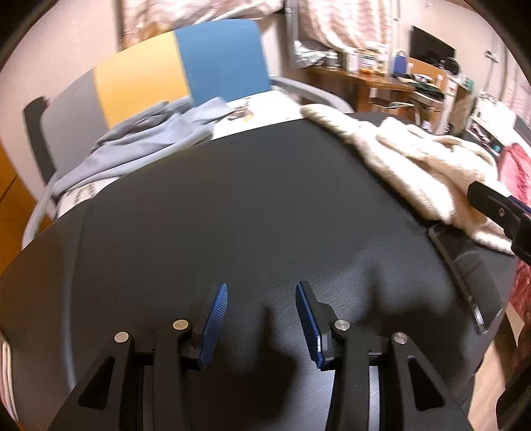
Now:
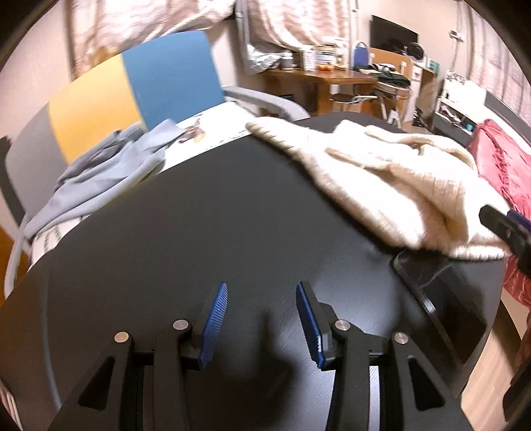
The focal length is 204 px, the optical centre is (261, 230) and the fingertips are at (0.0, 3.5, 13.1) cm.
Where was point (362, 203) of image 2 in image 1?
[406, 180]
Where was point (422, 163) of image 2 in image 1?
[453, 158]
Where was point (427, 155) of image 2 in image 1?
[457, 152]
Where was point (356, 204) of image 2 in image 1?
[401, 180]
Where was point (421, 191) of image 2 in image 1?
[452, 178]
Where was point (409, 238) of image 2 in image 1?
[442, 212]
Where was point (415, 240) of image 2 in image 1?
[446, 215]
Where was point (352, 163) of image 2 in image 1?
[397, 151]
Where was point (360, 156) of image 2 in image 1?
[404, 147]
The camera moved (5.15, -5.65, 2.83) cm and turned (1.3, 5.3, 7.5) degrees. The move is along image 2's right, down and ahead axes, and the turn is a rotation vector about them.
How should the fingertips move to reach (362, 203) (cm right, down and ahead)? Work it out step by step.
In image 1: (406, 180)
Lens distortion: too large to triangulate
Depth: about 21.8 cm
Right of the camera: about 12.0 cm
Down from the camera: about -3.2 cm
Offset = (right, down, depth) - fingertips = (12.0, -3.2, 21.8) - (0.0, 3.5, 13.1) = (12.0, -6.7, 8.7) cm
Would the fingertips close on that exact spot? no
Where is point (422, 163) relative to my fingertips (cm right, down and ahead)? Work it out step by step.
In image 1: (453, 158)
Lens distortion: too large to triangulate
Depth: about 18.2 cm
Right of the camera: about 19.9 cm
Down from the camera: about -8.2 cm
Offset = (right, down, depth) - fingertips = (19.9, -8.2, 18.2) - (0.0, 3.5, 13.1) = (19.9, -11.7, 5.1) cm
Would the fingertips close on that exact spot? no
